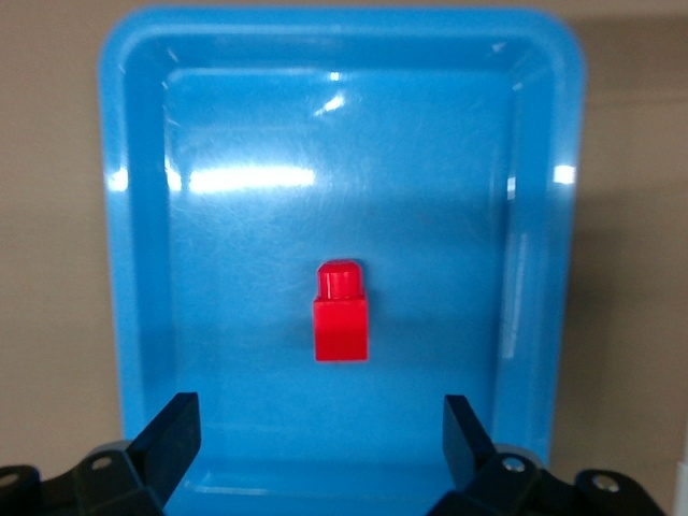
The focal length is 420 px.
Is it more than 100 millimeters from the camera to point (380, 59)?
Yes.
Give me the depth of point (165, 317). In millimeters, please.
268 millimeters.
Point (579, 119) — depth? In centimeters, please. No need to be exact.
23 centimeters.
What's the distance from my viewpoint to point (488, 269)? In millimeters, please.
266 millimeters.
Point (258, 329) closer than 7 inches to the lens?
No.
